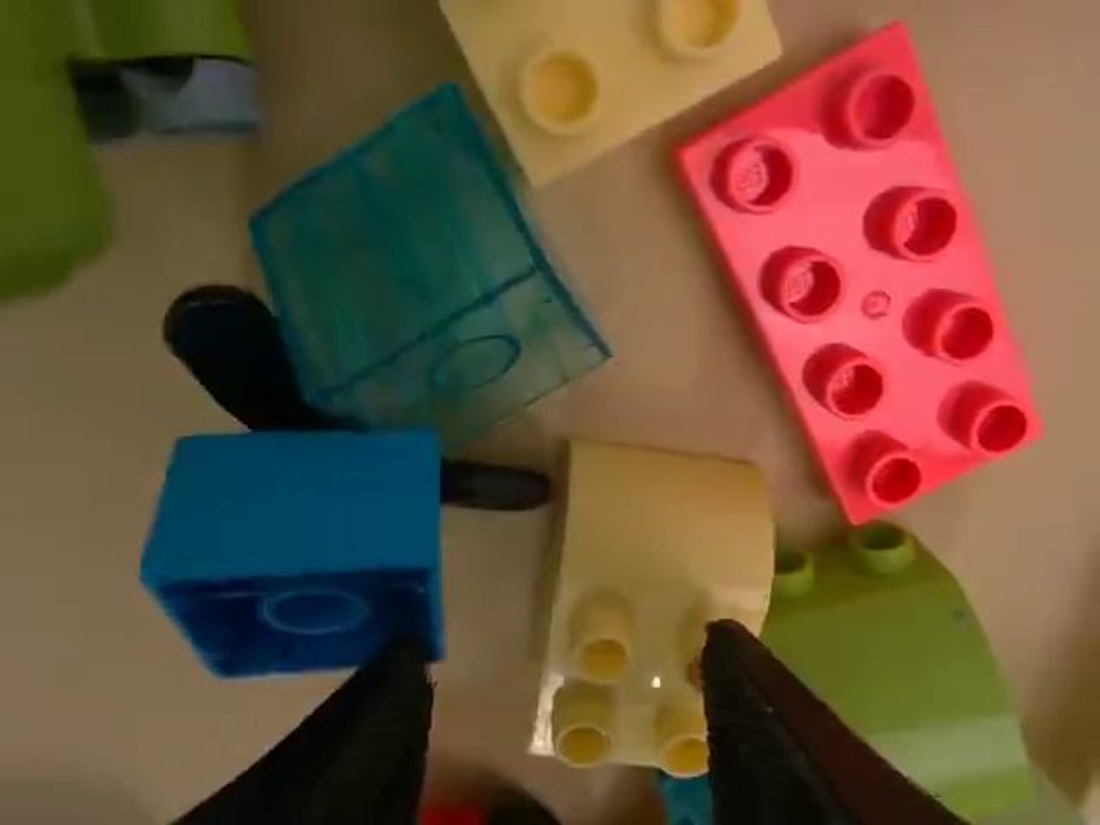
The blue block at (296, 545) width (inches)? My estimate is 1.4 inches.
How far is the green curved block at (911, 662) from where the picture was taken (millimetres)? The camera is 99 millimetres from the green curved block at (911, 662).
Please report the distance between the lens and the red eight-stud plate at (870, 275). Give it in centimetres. Maybe 9.1 centimetres.
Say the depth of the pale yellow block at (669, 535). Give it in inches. Roughly 3.8 inches.
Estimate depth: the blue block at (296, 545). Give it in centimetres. Its depth is about 7.9 centimetres.
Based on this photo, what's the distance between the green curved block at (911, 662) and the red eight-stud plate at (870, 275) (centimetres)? They're about 5.7 centimetres apart.
